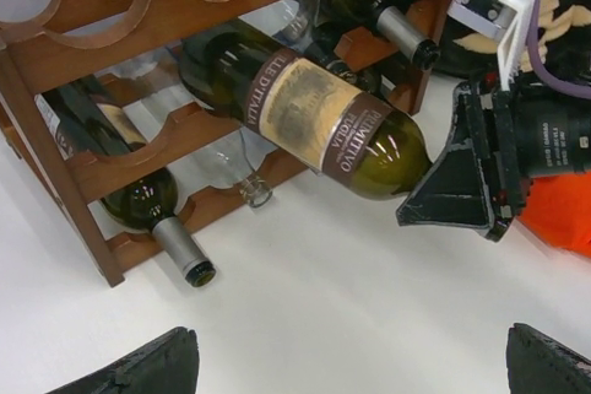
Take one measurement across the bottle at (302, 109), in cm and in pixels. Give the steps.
Actual size ≈ 6.5 cm
Edges: (282, 146), (325, 71)
Size in the image = √((325 - 282)² + (146 - 71)²) = 86 px
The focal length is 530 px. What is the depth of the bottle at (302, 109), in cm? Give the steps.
Distance = focal length × actual size / size in the image = 530 × 6.5 / 86 = 40.1 cm
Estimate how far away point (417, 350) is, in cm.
51.7
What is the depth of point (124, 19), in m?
0.347
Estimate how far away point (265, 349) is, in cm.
50.0
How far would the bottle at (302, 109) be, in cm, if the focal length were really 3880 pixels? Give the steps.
Distance = focal length × actual size / size in the image = 3880 × 6.5 / 86 = 293.3 cm
